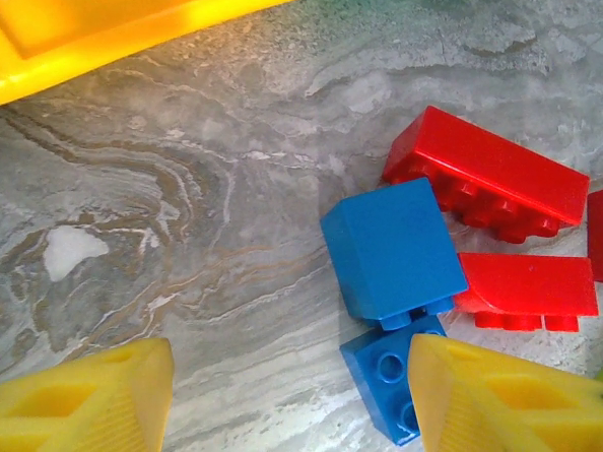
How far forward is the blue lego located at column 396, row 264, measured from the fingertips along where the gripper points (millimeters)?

Approx. 35 mm

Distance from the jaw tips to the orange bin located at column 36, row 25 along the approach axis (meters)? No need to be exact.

Approx. 0.06 m

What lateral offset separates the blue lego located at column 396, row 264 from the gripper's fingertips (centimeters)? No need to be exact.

3 cm to the right

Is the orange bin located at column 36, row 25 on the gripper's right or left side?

Left

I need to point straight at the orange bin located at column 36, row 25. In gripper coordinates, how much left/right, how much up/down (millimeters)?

75 mm to the left / 70 mm up

